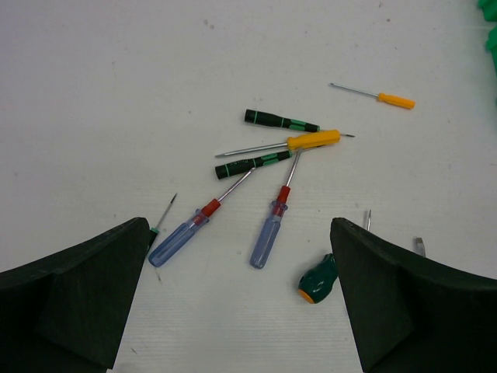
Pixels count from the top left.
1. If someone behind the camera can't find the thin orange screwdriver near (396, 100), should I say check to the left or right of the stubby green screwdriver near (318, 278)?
right
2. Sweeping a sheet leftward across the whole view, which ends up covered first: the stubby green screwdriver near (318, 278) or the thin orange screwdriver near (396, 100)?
the thin orange screwdriver
